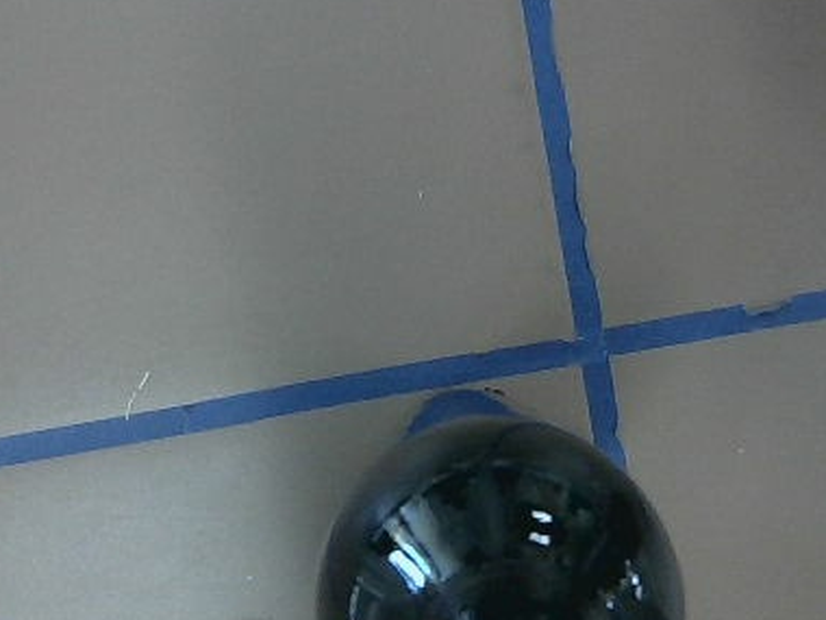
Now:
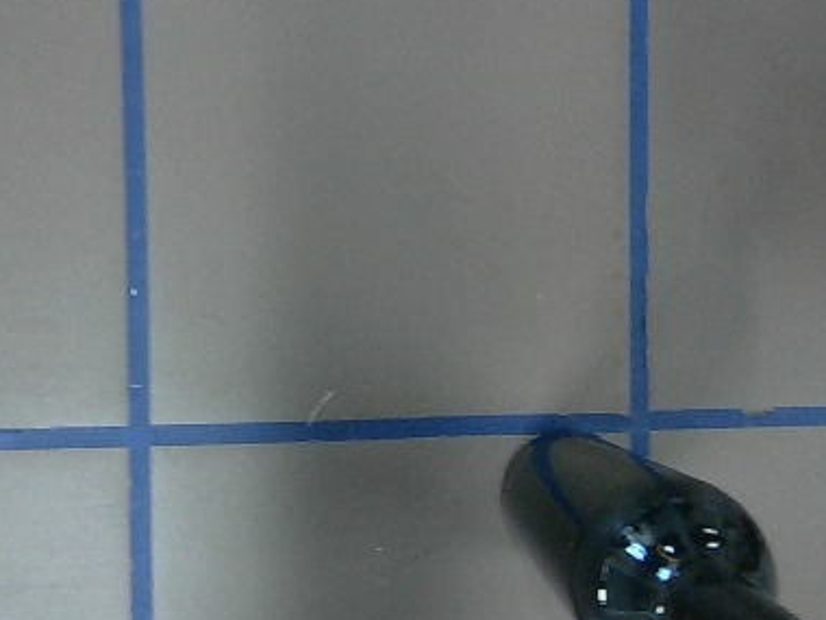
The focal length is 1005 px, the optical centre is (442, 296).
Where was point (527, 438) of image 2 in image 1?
[427, 393]
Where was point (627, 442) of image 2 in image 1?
[577, 377]
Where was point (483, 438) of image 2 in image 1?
[367, 403]
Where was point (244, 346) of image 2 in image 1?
[21, 328]
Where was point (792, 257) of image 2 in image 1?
[781, 77]
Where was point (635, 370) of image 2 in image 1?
[575, 276]
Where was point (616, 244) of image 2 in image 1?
[516, 102]
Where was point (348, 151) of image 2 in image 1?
[119, 39]
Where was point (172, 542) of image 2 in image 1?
out of view
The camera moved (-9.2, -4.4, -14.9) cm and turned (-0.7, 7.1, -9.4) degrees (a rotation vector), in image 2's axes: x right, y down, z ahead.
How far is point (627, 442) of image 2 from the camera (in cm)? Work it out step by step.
Match in image 1: (577, 377)
Lens distortion: small
With the camera's turn undone = (577, 377) rotated by (0.7, -7.1, 9.4) degrees = (438, 375)
Shift in x = 438 − 627 = -189 px
Pixels from centre = 438 − 442 = -4 px
Depth = (focal length × move right − pixels from centre × move ahead) ÷ shift = (1005 × (-9.2) − (-4) × (-14.9)) ÷ (-189) = (-9246 − 59.6) ÷ (-189) = -9305.6 ÷ (-189) = 49.2 cm
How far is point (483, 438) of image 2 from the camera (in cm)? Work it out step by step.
Match in image 1: (367, 403)
Lens distortion: small
With the camera's turn undone = (367, 403) rotated by (0.7, -7.1, 9.4) degrees = (225, 368)
Shift in x = 225 − 483 = -258 px
Pixels from centre = 225 − 442 = -217 px
Depth = (focal length × move right − pixels from centre × move ahead) ÷ shift = (1005 × (-9.2) − (-217) × (-14.9)) ÷ (-258) = (-9246 − 3233.3) ÷ (-258) = -12479.3 ÷ (-258) = 48.4 cm
